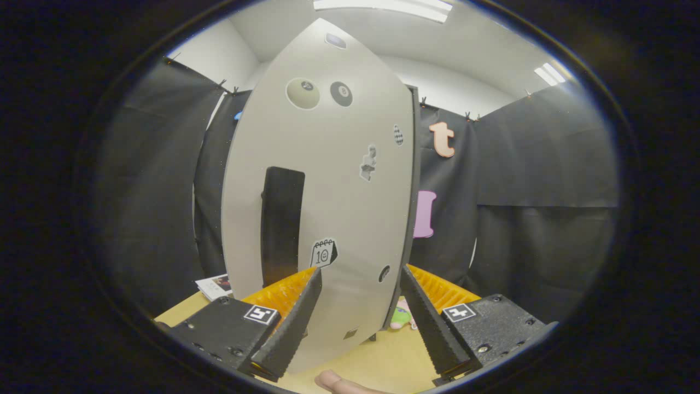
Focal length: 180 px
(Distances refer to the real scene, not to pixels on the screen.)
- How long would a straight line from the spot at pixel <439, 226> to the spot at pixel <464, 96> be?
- 1349 mm
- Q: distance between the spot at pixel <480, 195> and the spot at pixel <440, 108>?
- 770 mm
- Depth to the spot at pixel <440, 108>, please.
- 1018 mm
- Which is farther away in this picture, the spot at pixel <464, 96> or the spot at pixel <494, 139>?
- the spot at pixel <464, 96>
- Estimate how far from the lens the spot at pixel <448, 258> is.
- 985 mm
